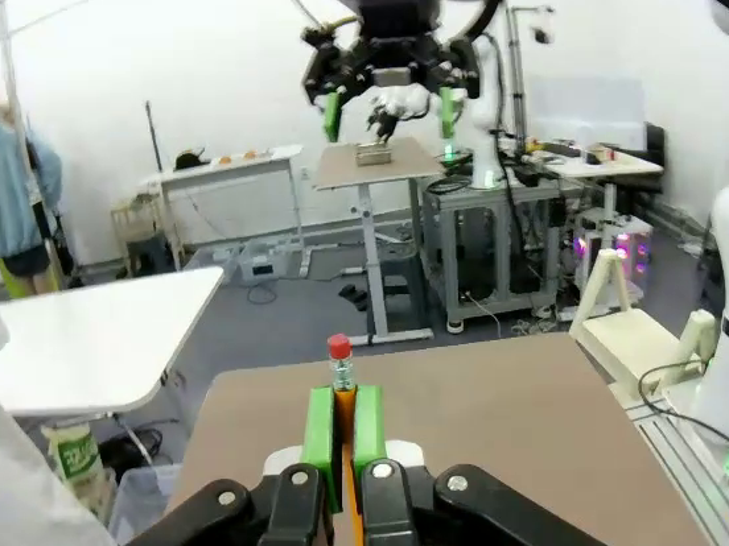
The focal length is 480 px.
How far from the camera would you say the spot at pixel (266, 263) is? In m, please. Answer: That's 3.601 metres.
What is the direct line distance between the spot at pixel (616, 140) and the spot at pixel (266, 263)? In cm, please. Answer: About 256.8 centimetres apart.
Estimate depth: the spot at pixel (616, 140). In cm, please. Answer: Around 226.4 centimetres.
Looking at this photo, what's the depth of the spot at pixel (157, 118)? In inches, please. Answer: About 151.7 inches.
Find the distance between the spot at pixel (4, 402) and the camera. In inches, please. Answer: I'd say 28.6 inches.
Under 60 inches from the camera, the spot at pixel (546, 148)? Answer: No
